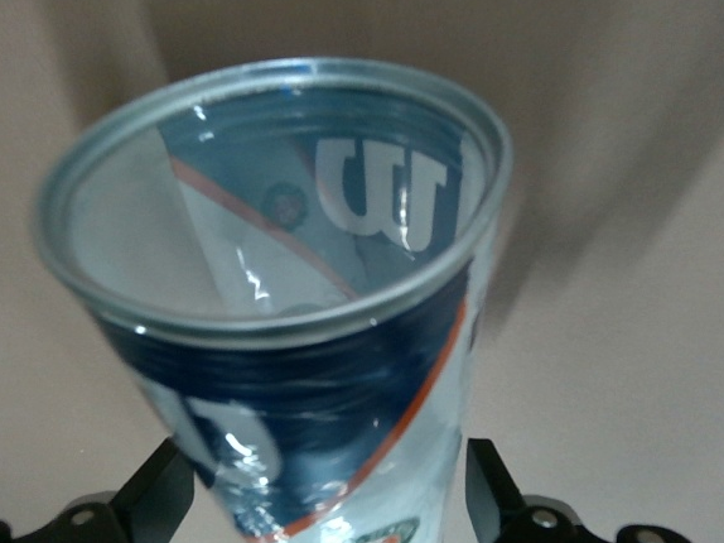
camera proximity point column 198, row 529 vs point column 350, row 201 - Point column 350, row 201.
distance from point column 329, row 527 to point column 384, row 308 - 2.3 inches.
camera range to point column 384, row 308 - 4.2 inches.
